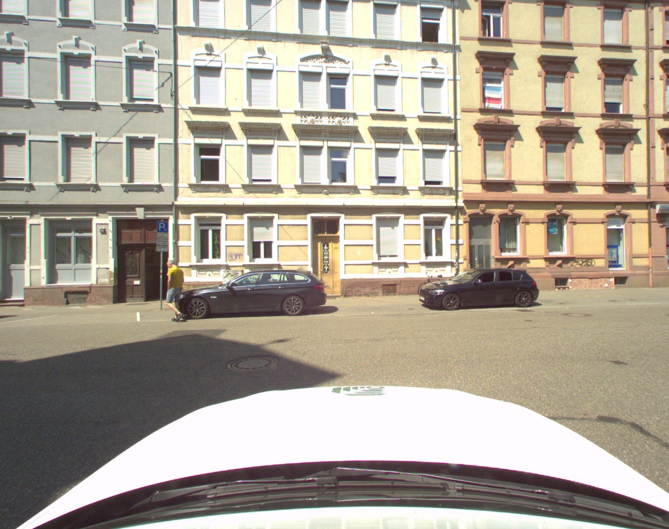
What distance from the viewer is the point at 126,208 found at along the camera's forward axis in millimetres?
15072

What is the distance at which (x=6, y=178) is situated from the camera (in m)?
15.1

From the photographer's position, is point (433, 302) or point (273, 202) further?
point (273, 202)

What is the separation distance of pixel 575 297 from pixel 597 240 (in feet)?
17.0

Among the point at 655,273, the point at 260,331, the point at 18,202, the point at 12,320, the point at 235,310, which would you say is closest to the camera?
the point at 260,331

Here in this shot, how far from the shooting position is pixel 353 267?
15.6m

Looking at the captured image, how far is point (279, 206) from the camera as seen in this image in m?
15.3

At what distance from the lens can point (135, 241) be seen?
1532cm

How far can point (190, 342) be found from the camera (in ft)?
22.2

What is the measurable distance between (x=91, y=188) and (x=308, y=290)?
451 inches

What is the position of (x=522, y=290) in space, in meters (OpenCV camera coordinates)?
(6.64, 0.90, 11.06)

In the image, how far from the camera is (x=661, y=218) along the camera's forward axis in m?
16.1

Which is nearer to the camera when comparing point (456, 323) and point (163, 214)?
point (456, 323)

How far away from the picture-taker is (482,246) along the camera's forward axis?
16078 millimetres

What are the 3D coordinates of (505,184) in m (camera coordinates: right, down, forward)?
(8.68, -3.98, 15.93)

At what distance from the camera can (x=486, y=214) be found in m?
16.1

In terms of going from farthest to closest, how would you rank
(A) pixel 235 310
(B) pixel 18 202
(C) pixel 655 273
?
1. (C) pixel 655 273
2. (B) pixel 18 202
3. (A) pixel 235 310

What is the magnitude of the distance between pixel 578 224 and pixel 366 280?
1149cm

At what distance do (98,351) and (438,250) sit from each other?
14076 mm

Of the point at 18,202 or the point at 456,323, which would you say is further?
the point at 18,202

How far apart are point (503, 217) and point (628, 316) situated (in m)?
8.68

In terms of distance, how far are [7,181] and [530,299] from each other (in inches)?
870

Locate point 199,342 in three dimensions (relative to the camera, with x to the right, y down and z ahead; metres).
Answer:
(-2.73, 1.56, 6.82)
